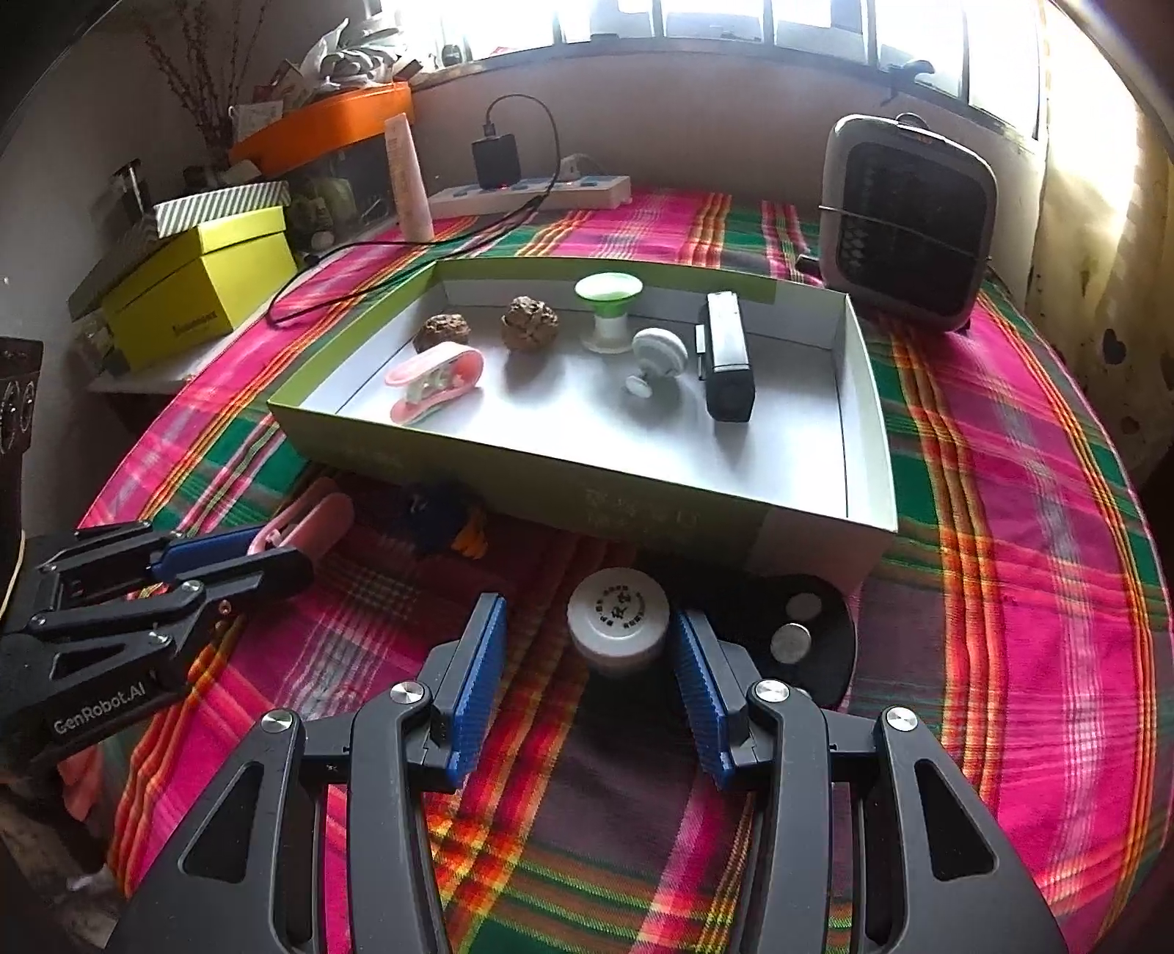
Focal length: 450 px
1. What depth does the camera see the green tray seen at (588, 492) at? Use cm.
It's 12.6 cm away.
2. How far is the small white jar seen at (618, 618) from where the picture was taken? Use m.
0.104 m.
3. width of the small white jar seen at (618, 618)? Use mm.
Probably around 24 mm.
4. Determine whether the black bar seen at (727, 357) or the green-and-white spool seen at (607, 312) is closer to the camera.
The black bar is closer to the camera.
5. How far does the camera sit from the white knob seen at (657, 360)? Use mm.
It's 181 mm away.
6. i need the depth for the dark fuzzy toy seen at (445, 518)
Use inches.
Approximately 5.5 in.
